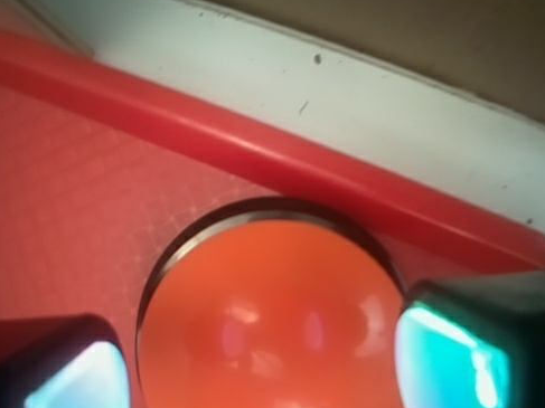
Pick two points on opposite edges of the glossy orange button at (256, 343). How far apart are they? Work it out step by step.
True size ~ 6.4 cm
Endpoints: (138, 343), (393, 343)
Size in the image = 393 - 138 = 255 px
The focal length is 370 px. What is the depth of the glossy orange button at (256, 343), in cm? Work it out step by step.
Distance from the camera = focal length * true size / size in the image = 370 * 6.4 / 255 = 9.3 cm
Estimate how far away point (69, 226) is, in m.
0.13
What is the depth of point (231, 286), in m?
0.09
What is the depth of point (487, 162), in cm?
13.5
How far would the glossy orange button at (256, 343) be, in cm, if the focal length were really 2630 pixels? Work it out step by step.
Distance from the camera = focal length * true size / size in the image = 2630 * 6.4 / 255 = 66.0 cm
